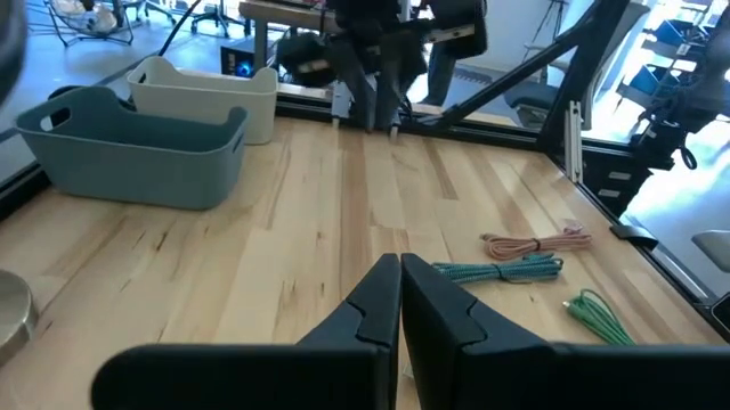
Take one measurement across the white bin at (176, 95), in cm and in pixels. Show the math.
True span ≈ 18.1 cm
Edges: (132, 93), (274, 108)
Span in the image = √((274 − 132)² + (108 − 93)²) = 143 px
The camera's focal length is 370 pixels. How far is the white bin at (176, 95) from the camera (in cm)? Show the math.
Distance from the camera = focal length × true span ÷ span in the image = 370 × 18.1 ÷ 143 = 46.8 cm
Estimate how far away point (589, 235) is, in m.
0.488
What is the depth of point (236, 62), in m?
2.298
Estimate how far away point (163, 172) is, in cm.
37.1
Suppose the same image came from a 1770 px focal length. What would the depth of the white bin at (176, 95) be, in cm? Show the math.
Distance from the camera = focal length × true span ÷ span in the image = 1770 × 18.1 ÷ 143 = 224.0 cm
